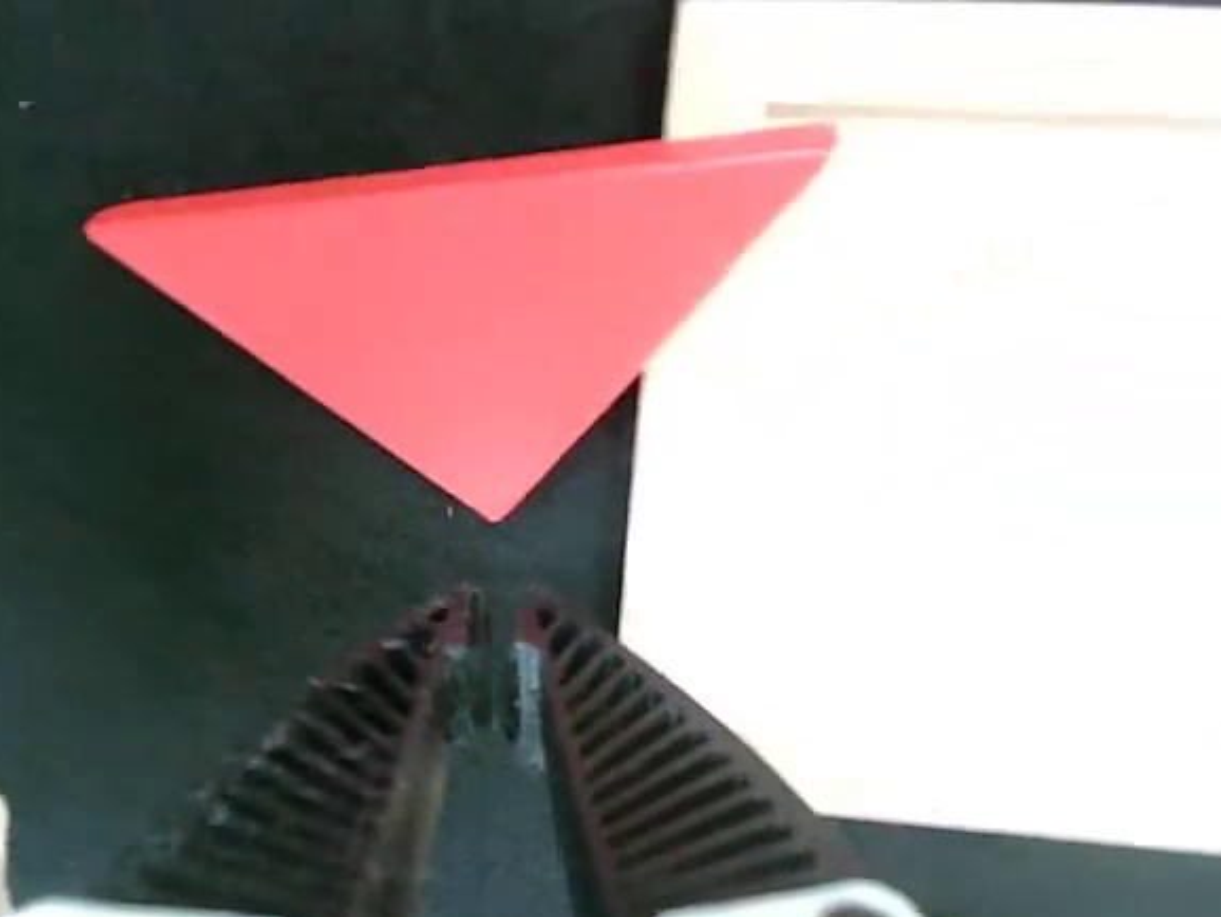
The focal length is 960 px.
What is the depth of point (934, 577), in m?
0.156
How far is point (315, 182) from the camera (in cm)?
13.1
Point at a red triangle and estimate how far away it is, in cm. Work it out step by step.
Position in the image: (467, 307)
Edges: (457, 166), (499, 519)
Size in pixels = √((499 - 457)² + (519 - 166)²) = 355 px
Actual size ≈ 5.5 cm
Distance from the camera = focal length · actual size / size in pixels = 960 · 5.5 / 355 = 14.9 cm
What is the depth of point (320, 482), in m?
0.155
